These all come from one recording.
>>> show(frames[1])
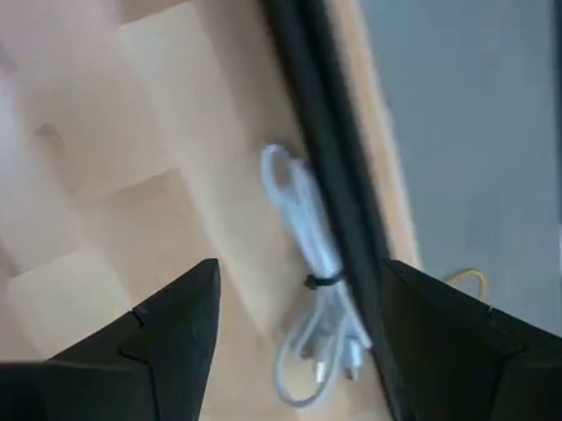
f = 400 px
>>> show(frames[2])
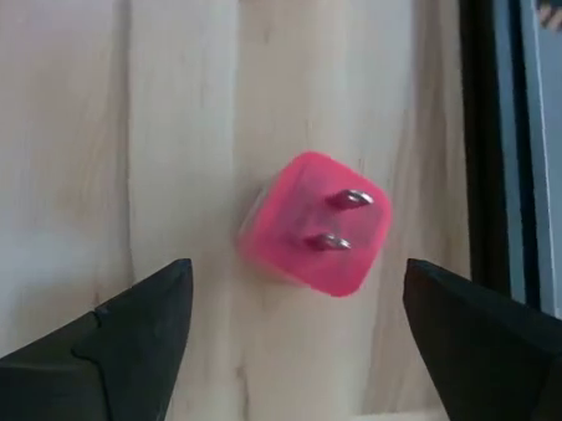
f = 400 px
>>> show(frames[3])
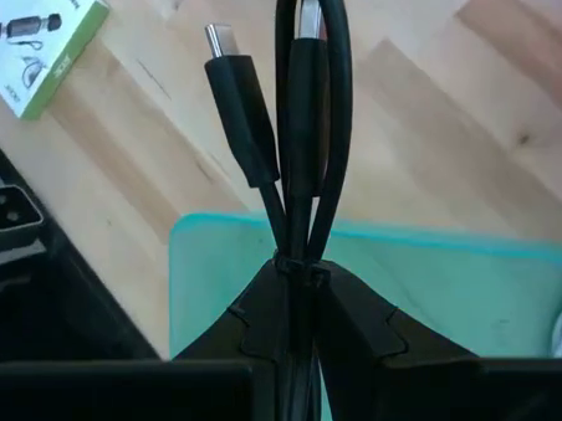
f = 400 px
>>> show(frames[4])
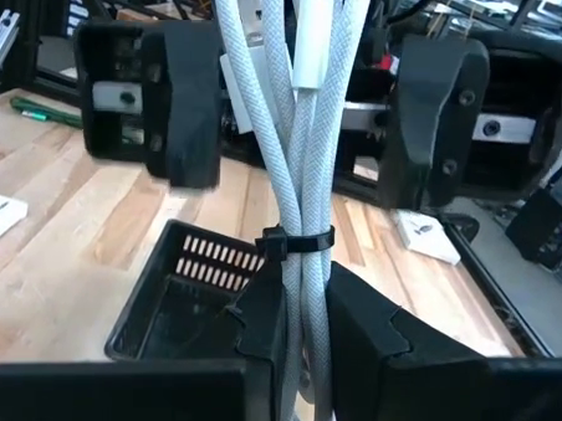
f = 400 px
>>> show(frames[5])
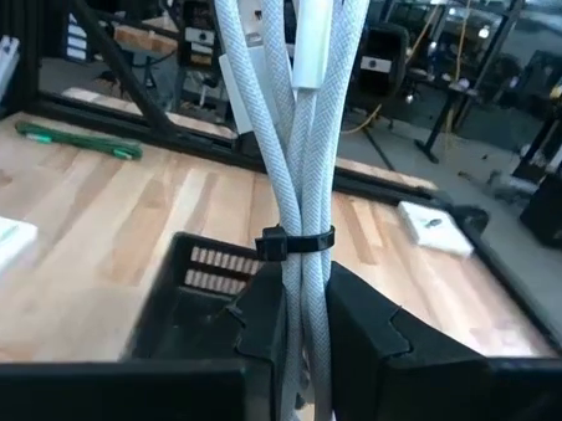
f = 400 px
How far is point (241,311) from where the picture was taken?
7.4 centimeters

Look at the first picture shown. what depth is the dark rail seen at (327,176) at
17.2 centimeters

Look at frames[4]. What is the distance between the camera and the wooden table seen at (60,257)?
34.1 centimeters

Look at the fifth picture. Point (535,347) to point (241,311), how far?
49.6 centimeters

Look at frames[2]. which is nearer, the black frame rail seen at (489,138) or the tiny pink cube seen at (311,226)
the tiny pink cube

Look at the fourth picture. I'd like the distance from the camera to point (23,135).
48.4 centimeters

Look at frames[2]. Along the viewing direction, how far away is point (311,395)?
14.3 centimeters

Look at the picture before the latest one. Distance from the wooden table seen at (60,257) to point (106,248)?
4.1 centimeters

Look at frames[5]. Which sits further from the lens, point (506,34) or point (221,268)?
point (506,34)

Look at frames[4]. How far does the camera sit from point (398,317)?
7.2 centimeters

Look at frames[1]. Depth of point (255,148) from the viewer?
17.4 centimeters

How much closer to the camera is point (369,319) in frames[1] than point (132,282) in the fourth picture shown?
13.9 centimeters

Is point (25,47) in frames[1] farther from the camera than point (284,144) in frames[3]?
yes

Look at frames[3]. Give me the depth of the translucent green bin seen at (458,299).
23.7 centimeters

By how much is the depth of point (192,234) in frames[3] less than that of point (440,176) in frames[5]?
326.7 centimeters

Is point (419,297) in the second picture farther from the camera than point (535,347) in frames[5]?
no

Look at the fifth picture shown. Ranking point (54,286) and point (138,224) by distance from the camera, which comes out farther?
point (138,224)

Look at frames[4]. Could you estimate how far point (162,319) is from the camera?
32.1 centimeters

